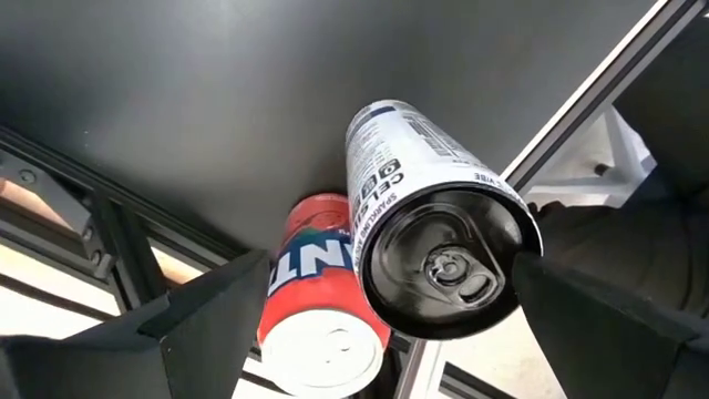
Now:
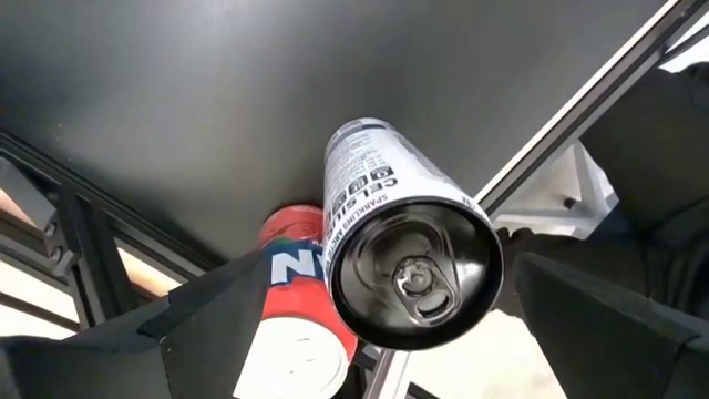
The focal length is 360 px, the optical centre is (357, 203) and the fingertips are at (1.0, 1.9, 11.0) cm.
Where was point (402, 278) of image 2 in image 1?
[434, 268]
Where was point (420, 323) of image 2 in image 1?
[463, 307]
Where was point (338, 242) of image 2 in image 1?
[365, 236]
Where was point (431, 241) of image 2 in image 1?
[462, 227]
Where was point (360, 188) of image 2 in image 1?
[381, 179]
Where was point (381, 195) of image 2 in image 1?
[404, 186]
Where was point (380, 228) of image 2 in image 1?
[407, 220]
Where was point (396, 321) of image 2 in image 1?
[432, 310]
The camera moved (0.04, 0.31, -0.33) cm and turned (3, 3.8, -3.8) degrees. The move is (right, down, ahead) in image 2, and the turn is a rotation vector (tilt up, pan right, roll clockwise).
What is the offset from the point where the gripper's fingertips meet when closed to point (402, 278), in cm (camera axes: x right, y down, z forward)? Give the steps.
Match in image 1: (434, 268)
Lens distortion: small
Corrected for the turn = (434, 268) rotated by (-3, -3.8, 3.8) degrees = (405, 291)
Disparity in y = 291 - 278 = 13 px
Pixels from centre = 291 - 203 = 88 px
Depth = (focal length × move down - pixels from centre × move ahead) / disparity = (360 × 0.31 - 88 × (-0.33)) / 13 = (111.6 - (-29.04)) / 13 = 140.64 / 13 = 10.8 cm
Right of the camera = (x - centre x) × depth / focal length = (402 - 357) × 10.8 / 360 = 1.4 cm
Down from the camera = (y - centre y) × depth / focal length = (278 - 203) × 10.8 / 360 = 2.2 cm
Offset = (right, down, depth) - fingertips = (1.4, 2.2, 10.8) - (1.0, 1.9, 11.0) = (0.4, 0.3, -0.2) cm
Would the fingertips close on that exact spot? yes
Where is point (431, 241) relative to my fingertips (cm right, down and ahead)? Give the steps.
Match in image 1: (462, 227)
Lens distortion: small, but the parallax is too slight for a reliable depth
Depth ≈ 11.5 cm
Right of the camera = (x - centre x) × depth / focal length = (431 - 357) × 11.5 / 360 = 2.4 cm
Down from the camera = (y - centre y) × depth / focal length = (241 - 203) × 11.5 / 360 = 1.2 cm
Offset = (right, down, depth) - fingertips = (2.4, 1.2, 11.5) - (1.0, 1.9, 11.0) = (1.4, -0.7, 0.5) cm
Would the fingertips close on that exact spot? maybe
